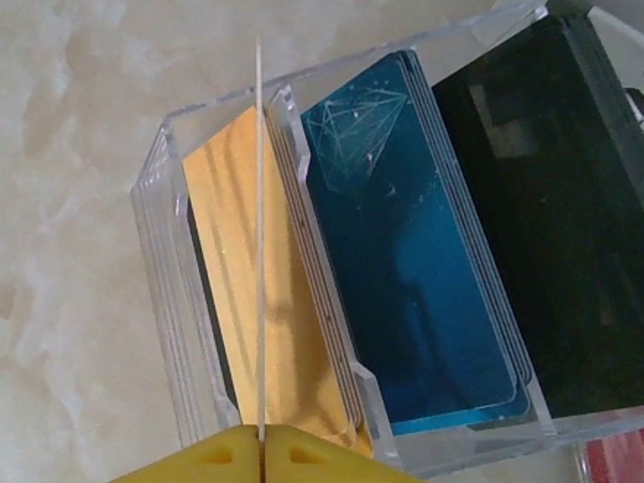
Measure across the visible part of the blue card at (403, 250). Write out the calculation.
Real size ≈ 8.9 cm
Edge pixels: (344, 86), (467, 424)
Size in pixels = sqrt((467 - 344)^2 + (424 - 86)^2) = 360 px
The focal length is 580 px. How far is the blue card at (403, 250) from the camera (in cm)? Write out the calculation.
Depth = focal length * real size / size in pixels = 580 * 8.9 / 360 = 14.3 cm
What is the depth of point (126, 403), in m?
0.178
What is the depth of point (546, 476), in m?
0.172
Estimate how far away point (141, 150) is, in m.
0.201
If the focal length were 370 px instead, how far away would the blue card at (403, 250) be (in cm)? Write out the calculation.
Depth = focal length * real size / size in pixels = 370 * 8.9 / 360 = 9.1 cm
